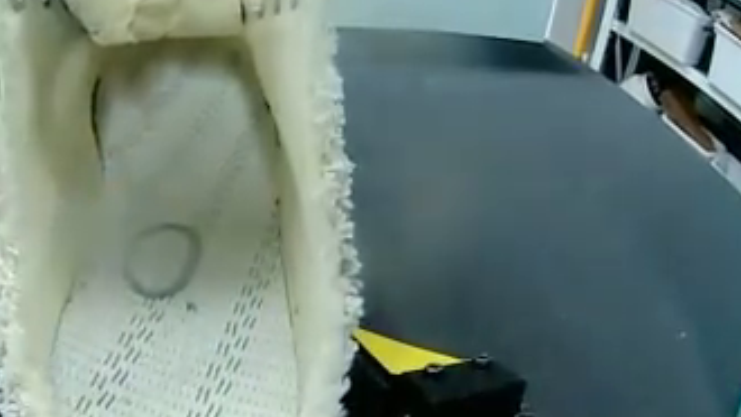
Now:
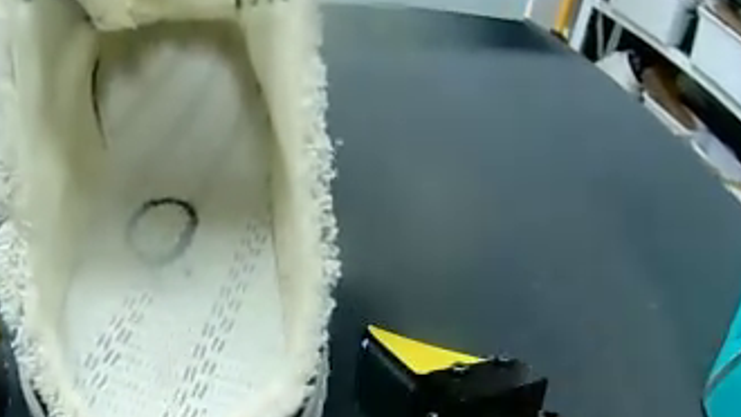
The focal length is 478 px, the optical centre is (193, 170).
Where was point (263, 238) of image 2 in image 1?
[272, 268]
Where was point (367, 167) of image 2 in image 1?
[382, 191]
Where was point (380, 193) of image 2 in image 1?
[396, 219]
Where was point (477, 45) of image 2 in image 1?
[496, 66]
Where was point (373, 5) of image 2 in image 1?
[390, 27]
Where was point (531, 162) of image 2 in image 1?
[555, 185]
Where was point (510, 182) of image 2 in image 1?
[534, 206]
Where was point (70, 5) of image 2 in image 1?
[65, 17]
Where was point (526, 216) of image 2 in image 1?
[552, 242]
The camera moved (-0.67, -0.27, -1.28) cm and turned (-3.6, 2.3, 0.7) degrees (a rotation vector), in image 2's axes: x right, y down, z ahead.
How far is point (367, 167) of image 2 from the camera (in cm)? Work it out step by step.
Match in image 1: (382, 191)
Lens distortion: too large to triangulate
Estimated depth: about 20.4 cm
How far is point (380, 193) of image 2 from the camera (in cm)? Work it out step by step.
Match in image 1: (396, 219)
Lens distortion: too large to triangulate
Estimated depth: about 19.0 cm
